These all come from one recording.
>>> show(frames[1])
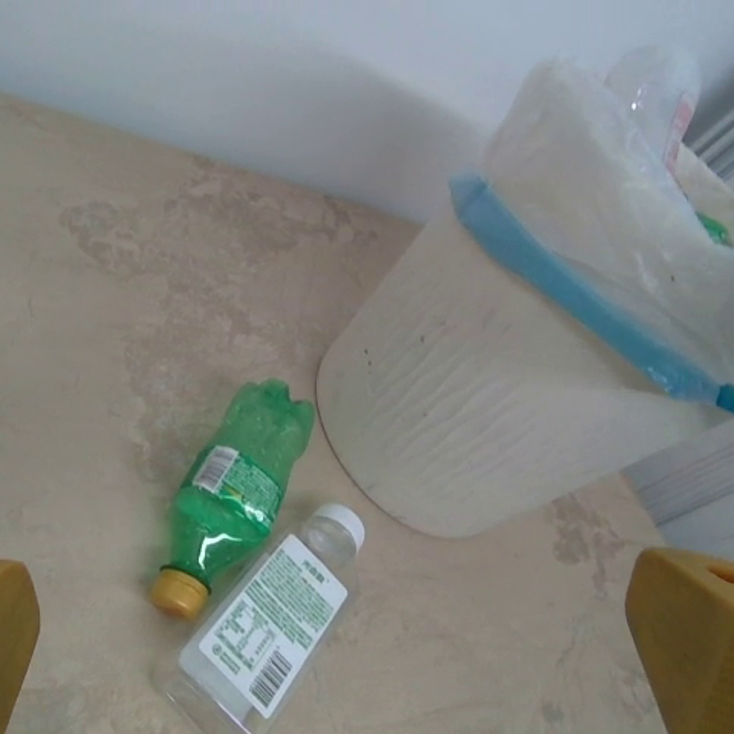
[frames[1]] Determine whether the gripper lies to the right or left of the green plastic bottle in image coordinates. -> right
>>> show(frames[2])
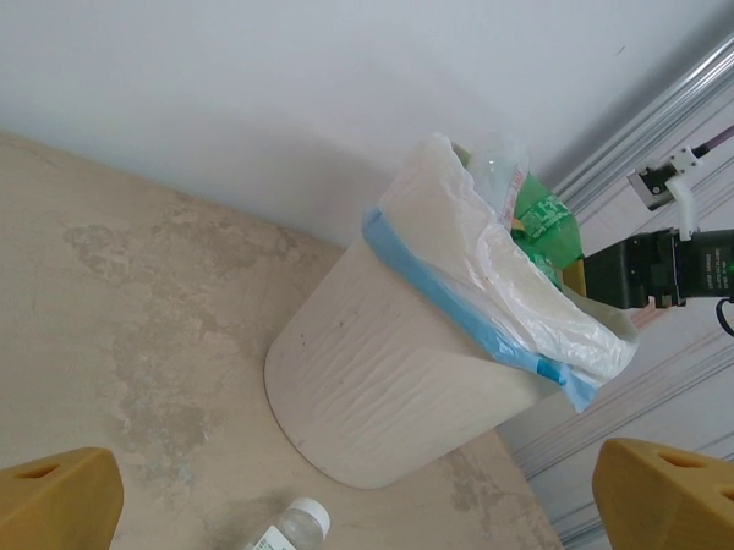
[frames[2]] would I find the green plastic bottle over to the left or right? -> right
